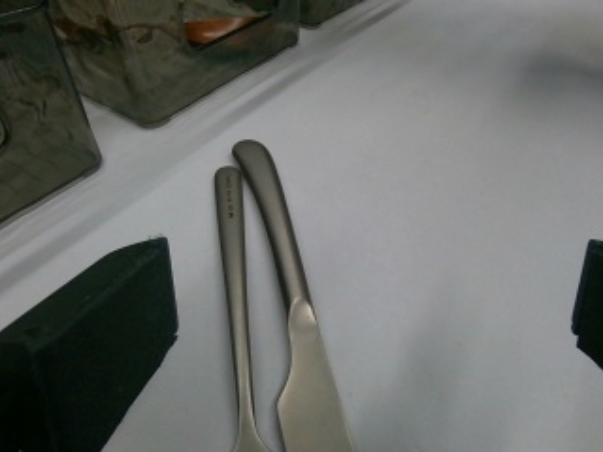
From the viewpoint of this shot, is the fork at pixel (234, 283) under 31 cm away? Format: JSON
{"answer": true}
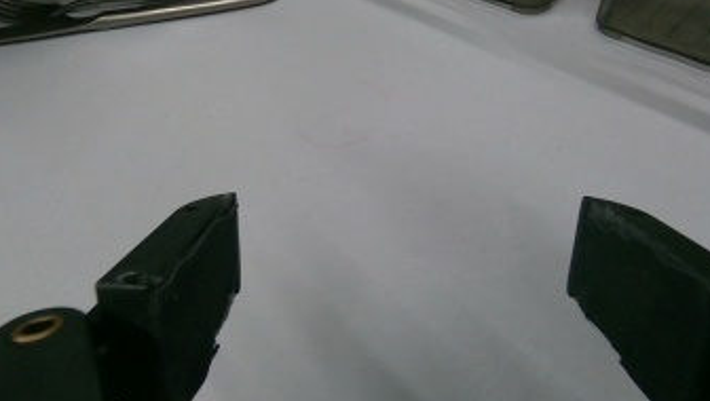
From the viewpoint of this shot, is the spot at pixel (480, 389) under 30 cm away? Format: JSON
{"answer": true}
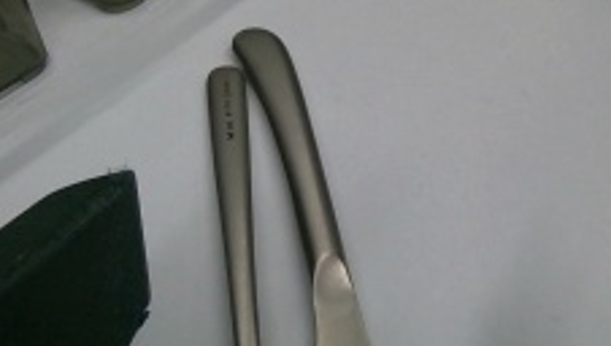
From the viewpoint of this shot, is the metal fork at pixel (236, 195) under 9 cm away? Format: JSON
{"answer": false}
